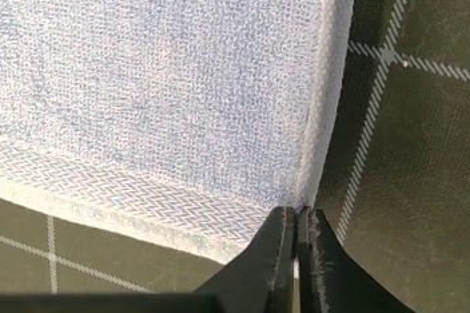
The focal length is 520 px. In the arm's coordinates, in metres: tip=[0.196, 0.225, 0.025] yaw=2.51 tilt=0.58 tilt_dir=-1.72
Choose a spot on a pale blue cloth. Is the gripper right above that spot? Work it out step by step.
Pale blue cloth: pixel (112, 19)
Spot straight below the gripper: (307, 210)
Error right in the picture ≈ -0.056 m
Error up in the picture ≈ 0.054 m
Picture right, in the arm's axes = (cos(yaw), sin(yaw)) = (cos(2.51), sin(2.51)) = (-0.807, 0.590)
Picture up, in the arm's axes = (-sin(yaw), cos(yaw)) = (-0.590, -0.807)
Move = error right × picture right + error up × picture up = -0.056 × (-0.807, 0.590) + 0.054 × (-0.590, -0.807) = (0.013, -0.077) m
New position = tip + move = (0.196, 0.225) + (0.013, -0.077) = (0.209, 0.148) m
Length of the move = √(0.013² + (-0.077)²) = 0.078 m
Lined up (within 0.02 m)? 0.078 ≥ 0.02, so no
